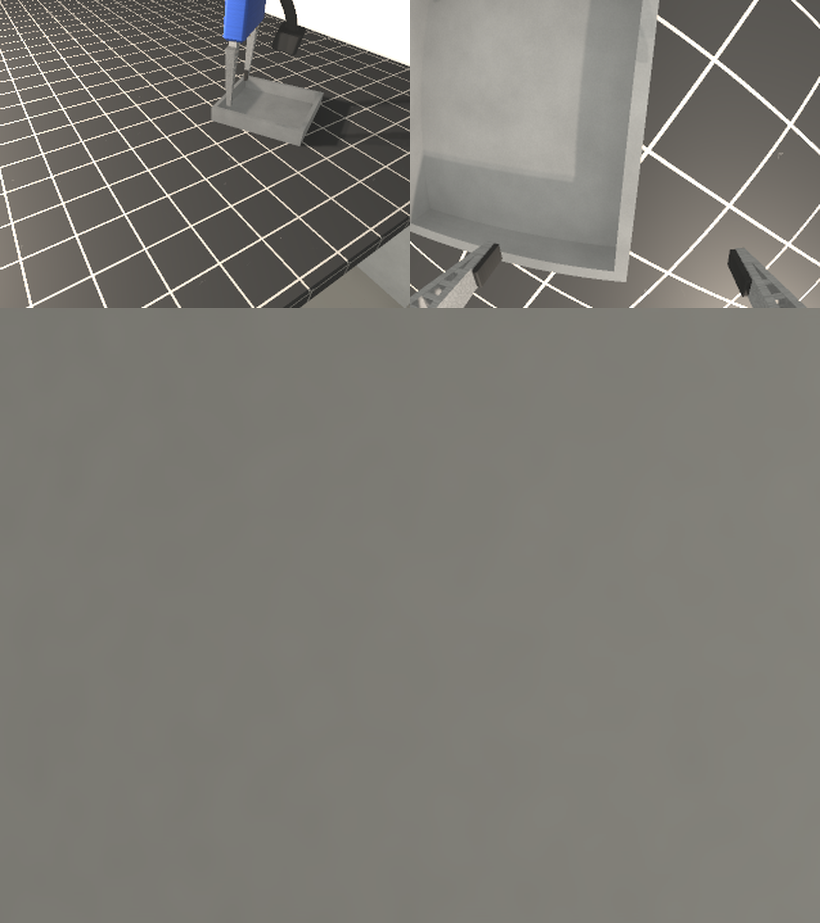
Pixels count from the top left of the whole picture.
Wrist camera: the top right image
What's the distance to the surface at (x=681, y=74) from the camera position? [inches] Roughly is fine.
5 inches.

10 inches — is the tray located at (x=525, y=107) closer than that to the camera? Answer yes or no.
Yes.

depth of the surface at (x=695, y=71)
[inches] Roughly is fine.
5 inches.

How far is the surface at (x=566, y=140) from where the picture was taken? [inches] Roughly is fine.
6 inches.

